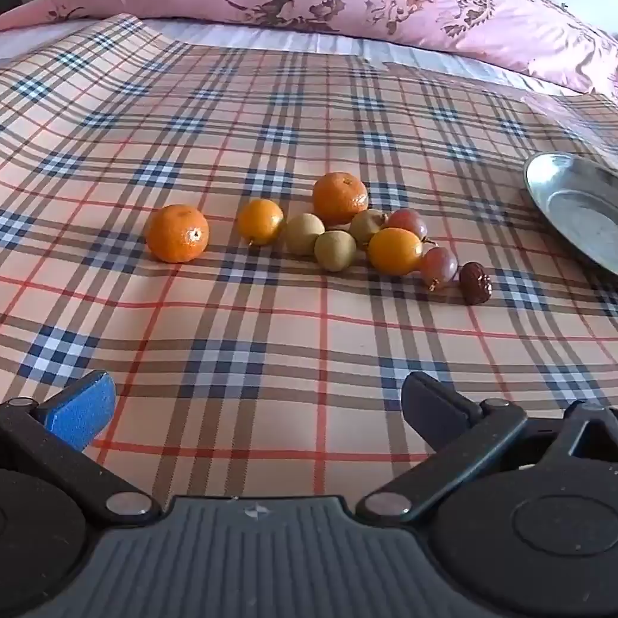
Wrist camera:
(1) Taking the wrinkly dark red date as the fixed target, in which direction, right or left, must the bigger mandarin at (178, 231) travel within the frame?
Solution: right
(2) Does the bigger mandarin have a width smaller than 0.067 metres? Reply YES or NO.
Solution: YES
